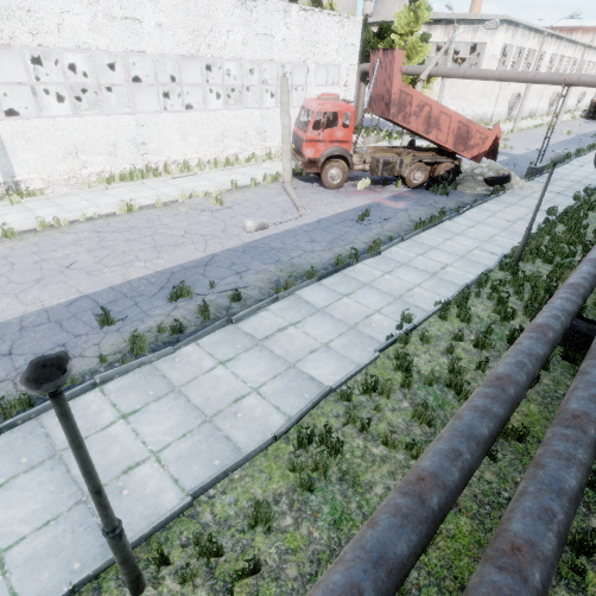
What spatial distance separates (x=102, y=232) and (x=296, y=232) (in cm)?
663

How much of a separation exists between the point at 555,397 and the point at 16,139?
2025cm

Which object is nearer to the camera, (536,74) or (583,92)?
(536,74)

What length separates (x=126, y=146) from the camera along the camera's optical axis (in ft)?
61.9

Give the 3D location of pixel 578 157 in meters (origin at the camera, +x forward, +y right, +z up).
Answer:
(29.97, 22.01, 10.96)

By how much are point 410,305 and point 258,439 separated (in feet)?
18.3

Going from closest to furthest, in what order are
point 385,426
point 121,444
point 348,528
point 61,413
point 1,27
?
point 61,413, point 348,528, point 121,444, point 385,426, point 1,27

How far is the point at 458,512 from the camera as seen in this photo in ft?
16.9

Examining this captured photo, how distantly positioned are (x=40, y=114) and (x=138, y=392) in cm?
1517

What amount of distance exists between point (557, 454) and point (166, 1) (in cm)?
2222

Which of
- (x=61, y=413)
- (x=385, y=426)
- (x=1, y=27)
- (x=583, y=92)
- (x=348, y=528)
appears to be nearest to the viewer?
(x=61, y=413)

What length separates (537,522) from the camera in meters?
3.79

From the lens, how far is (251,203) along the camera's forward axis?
1647 centimetres

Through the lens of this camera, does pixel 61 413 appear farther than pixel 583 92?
No

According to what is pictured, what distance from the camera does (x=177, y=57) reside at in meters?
19.1

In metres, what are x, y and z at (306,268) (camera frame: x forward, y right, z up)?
(11.39, 0.27, 0.85)

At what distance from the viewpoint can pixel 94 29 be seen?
16272 mm

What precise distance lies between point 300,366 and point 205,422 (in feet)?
7.12

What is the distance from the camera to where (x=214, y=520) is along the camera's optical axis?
16.2 ft

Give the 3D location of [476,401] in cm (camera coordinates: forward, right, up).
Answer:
(527, 251, -147)

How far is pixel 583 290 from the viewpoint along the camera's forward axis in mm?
8310

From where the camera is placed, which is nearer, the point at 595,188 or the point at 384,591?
the point at 384,591

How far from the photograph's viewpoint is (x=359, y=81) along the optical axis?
29.5m
